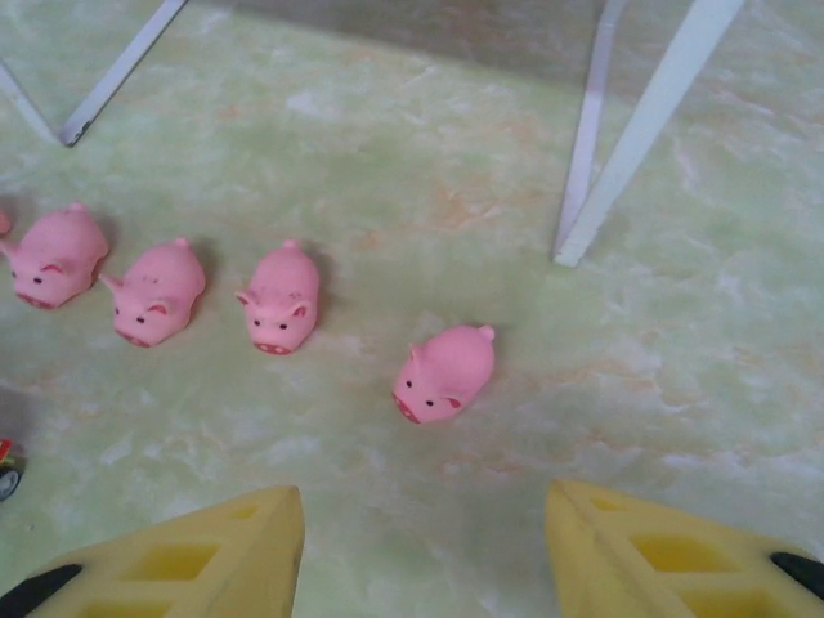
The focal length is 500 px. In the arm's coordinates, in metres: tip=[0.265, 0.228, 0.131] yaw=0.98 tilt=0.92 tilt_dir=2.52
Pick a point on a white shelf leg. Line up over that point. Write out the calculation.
White shelf leg: pixel (693, 41)
Spot straight below the gripper: (414, 541)
Offset right in the picture ≈ 0.079 m
Offset up in the picture ≈ 0.121 m
Picture right, in the arm's axes = (cos(yaw), sin(yaw)) = (cos(0.98), sin(0.98)) = (0.557, 0.830)
Picture up, in the arm's axes = (-sin(yaw), cos(yaw)) = (-0.830, 0.557)
Move = offset right * picture right + offset up * picture up = 0.079 * (0.557, 0.830) + 0.121 * (-0.830, 0.557) = (-0.056, 0.133) m
New position = tip + move = (0.265, 0.228) + (-0.056, 0.133) = (0.209, 0.361) m
Distance to move = sqrt((-0.056)^2 + 0.133^2) = 0.144 m
Lined up before the move (within 0.02 m)? 0.144 >= 0.02, so no
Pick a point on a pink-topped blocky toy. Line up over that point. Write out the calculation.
Pink-topped blocky toy: pixel (156, 295)
Spot straight below the gripper: (414, 541)
Offset right in the picture ≈ -0.110 m
Offset up in the picture ≈ 0.096 m
Picture right, in the arm's axes = (cos(yaw), sin(yaw)) = (cos(0.98), sin(0.98)) = (0.557, 0.830)
Picture up, in the arm's axes = (-sin(yaw), cos(yaw)) = (-0.830, 0.557)
Move = offset right * picture right + offset up * picture up = -0.110 * (0.557, 0.830) + 0.096 * (-0.830, 0.557) = (-0.141, -0.038) m
New position = tip + move = (0.265, 0.228) + (-0.141, -0.038) = (0.124, 0.190) m
Distance to move = sqrt((-0.141)^2 + (-0.038)^2) = 0.146 m
Lined up before the move (within 0.02 m)? 0.146 >= 0.02, so no
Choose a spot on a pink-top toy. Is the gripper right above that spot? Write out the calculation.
Pink-top toy: pixel (444, 372)
Spot straight below the gripper: (414, 541)
Offset right in the picture ≈ 0.013 m
Offset up in the picture ≈ 0.062 m
Picture right, in the arm's axes = (cos(yaw), sin(yaw)) = (cos(0.98), sin(0.98)) = (0.557, 0.830)
Picture up, in the arm's axes = (-sin(yaw), cos(yaw)) = (-0.830, 0.557)
Move = offset right * picture right + offset up * picture up = 0.013 * (0.557, 0.830) + 0.062 * (-0.830, 0.557) = (-0.044, 0.045) m
New position = tip + move = (0.265, 0.228) + (-0.044, 0.045) = (0.221, 0.273) m
Distance to move = sqrt((-0.044)^2 + 0.045^2) = 0.063 m
Lined up (within 0.02 m)? 0.063 >= 0.02, so no
